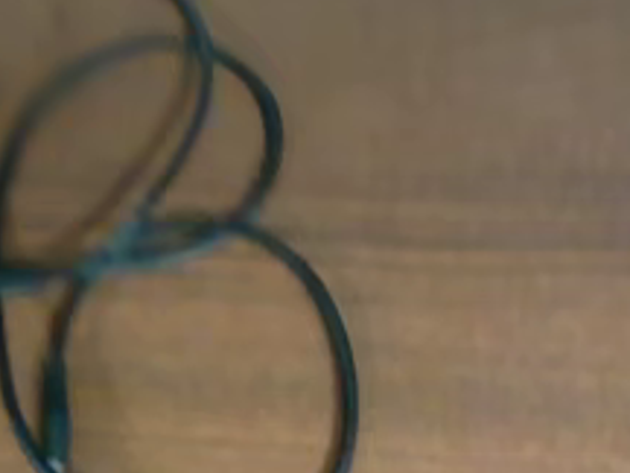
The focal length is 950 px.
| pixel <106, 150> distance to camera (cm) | 41.3 |
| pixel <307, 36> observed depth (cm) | 42.8 |
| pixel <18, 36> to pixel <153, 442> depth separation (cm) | 7.0 |
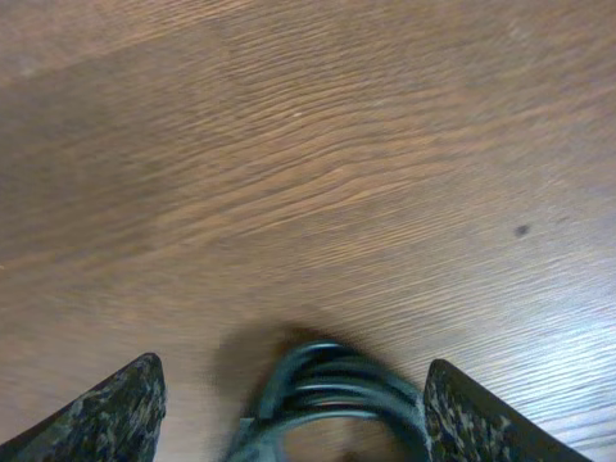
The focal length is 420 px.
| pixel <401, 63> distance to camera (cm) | 20.2 |
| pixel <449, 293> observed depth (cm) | 20.0 |
